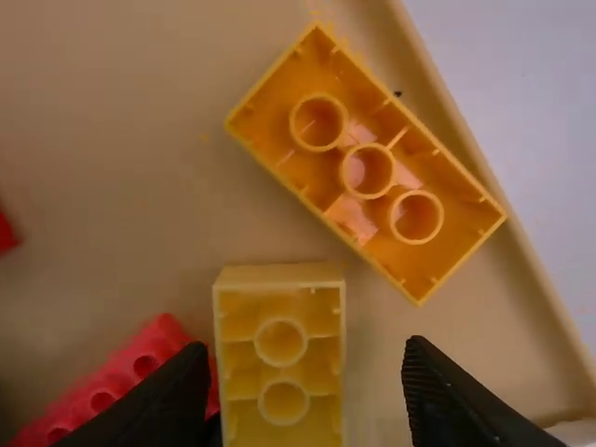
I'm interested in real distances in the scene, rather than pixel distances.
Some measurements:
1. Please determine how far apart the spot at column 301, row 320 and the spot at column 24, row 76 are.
roughly 0.100 m
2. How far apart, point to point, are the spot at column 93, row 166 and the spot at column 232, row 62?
roughly 0.049 m
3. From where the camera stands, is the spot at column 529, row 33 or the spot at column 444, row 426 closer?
the spot at column 444, row 426
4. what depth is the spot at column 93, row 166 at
roughly 0.104 m
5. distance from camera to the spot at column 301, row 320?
roughly 0.086 m
